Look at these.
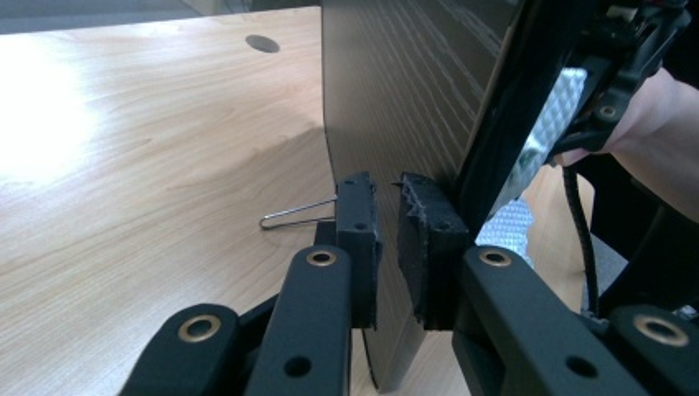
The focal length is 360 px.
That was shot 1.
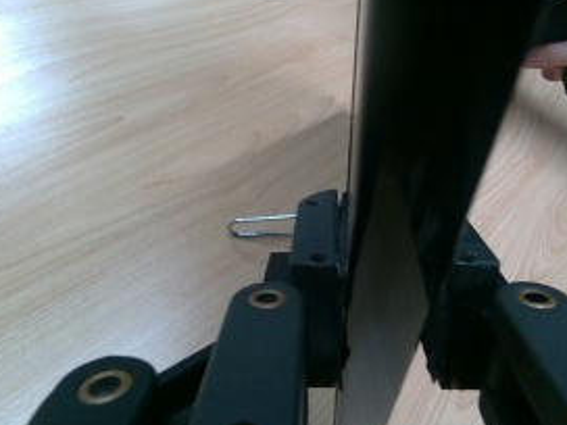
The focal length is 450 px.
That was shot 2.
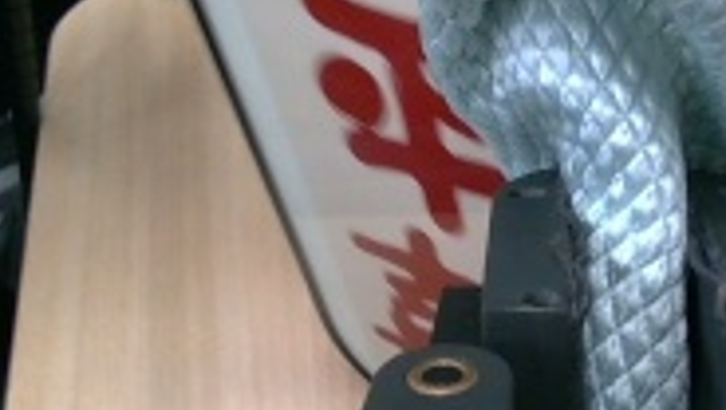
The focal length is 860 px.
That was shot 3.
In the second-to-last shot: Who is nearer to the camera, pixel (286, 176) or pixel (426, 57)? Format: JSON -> {"value": "pixel (426, 57)"}
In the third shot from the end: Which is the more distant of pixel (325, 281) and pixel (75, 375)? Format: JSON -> {"value": "pixel (75, 375)"}
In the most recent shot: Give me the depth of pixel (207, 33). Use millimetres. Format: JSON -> {"value_mm": 189}
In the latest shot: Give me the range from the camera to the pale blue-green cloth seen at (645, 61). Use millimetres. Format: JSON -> {"value_mm": 81}
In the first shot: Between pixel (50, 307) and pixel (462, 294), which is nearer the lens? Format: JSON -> {"value": "pixel (462, 294)"}
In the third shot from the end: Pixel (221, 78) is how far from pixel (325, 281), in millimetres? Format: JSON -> {"value_mm": 411}
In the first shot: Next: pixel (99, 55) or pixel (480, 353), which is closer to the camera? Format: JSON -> {"value": "pixel (480, 353)"}
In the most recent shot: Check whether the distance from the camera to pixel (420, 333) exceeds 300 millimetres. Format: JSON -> {"value": false}
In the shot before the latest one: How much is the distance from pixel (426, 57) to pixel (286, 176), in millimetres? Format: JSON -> {"value_mm": 284}
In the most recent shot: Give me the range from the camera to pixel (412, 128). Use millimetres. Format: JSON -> {"value_mm": 160}
